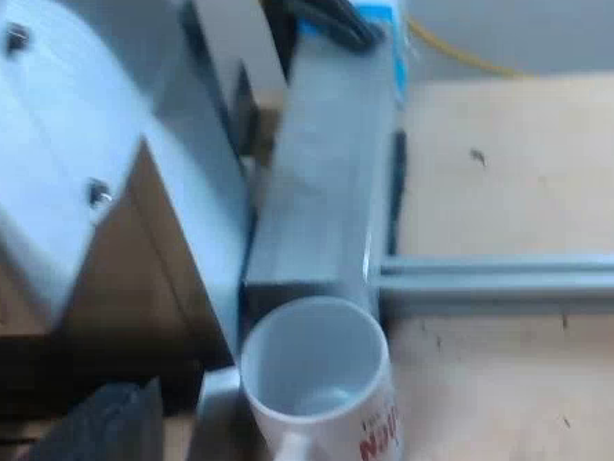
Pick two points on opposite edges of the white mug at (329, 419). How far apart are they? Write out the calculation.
True span ≈ 7.3 cm
Opposite edges: (263, 433), (394, 407)
Span in the image = √((394 - 263)² + (433 - 407)²) = 134 px
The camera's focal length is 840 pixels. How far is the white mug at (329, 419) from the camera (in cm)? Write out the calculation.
Distance = focal length · true span / span in the image = 840 · 7.3 / 134 = 45.8 cm
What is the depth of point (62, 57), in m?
0.334
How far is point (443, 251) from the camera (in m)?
0.627
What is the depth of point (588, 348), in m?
0.555
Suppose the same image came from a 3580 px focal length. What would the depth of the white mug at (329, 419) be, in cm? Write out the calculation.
Distance = focal length · true span / span in the image = 3580 · 7.3 / 134 = 195.0 cm
